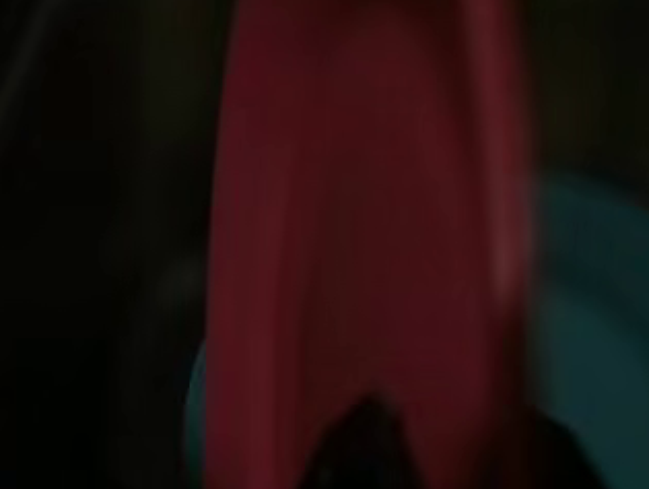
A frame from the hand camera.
Q: Can you tell me whether pixel (299, 122) or pixel (491, 277) is closer to the camera?
[1] pixel (491, 277)
[2] pixel (299, 122)
A: [1]
Q: How far does pixel (491, 277) sit from pixel (303, 258)?
[1] 0.132 meters
[2] 0.061 meters
A: [1]
Q: If I'm looking through this camera, how far away is pixel (279, 27)?
[1] 0.091 meters
[2] 0.393 meters
[3] 0.189 meters
[4] 0.816 meters
A: [3]
Q: Depth to pixel (244, 64), please.
[1] 0.120 meters
[2] 0.610 meters
[3] 0.207 meters
[4] 0.355 meters
A: [3]
Q: Give the depth of pixel (7, 69) relative to the camera.
[1] 0.272 meters
[2] 0.568 meters
[3] 1.183 meters
[4] 0.131 meters
A: [1]
Q: In this picture, how far from the camera is pixel (285, 166)?
[1] 0.400 meters
[2] 0.206 meters
A: [2]
Q: What is the Euclidean distance between pixel (244, 64) and pixel (279, 27)?
A: 0.020 meters.
Q: What's the depth to pixel (303, 258)?
[1] 0.291 meters
[2] 0.199 meters
A: [2]
